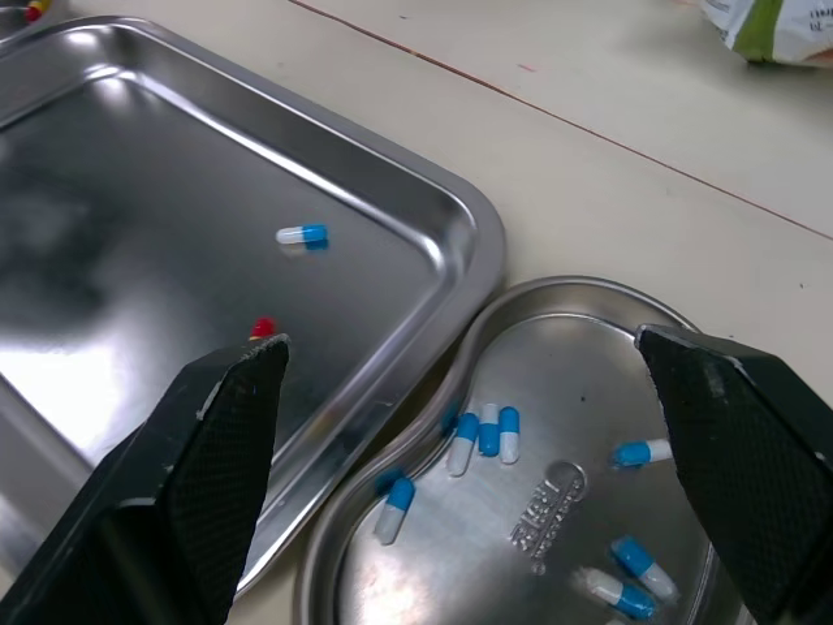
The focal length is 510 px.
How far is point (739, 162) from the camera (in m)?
0.267
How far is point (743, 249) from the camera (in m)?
0.233
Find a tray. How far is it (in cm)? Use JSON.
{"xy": [551, 352], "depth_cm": 19.9}
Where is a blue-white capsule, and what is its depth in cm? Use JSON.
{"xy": [400, 498], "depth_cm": 16.6}
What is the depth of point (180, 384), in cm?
7.2
